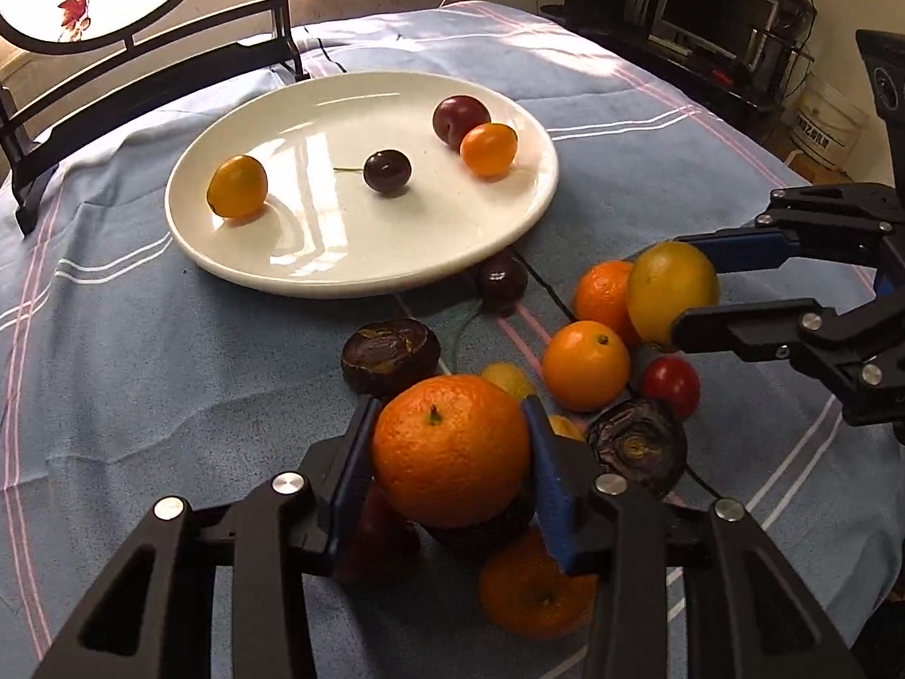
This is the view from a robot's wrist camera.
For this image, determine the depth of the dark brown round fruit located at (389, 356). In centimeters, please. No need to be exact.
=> 15 centimeters.
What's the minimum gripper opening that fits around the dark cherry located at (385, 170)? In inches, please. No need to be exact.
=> About 1 inch.
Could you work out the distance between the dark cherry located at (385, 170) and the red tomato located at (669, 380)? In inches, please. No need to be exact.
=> 7 inches
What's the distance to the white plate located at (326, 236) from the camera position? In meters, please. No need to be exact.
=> 0.22 meters.
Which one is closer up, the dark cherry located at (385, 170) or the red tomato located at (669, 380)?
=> The red tomato sits closer.
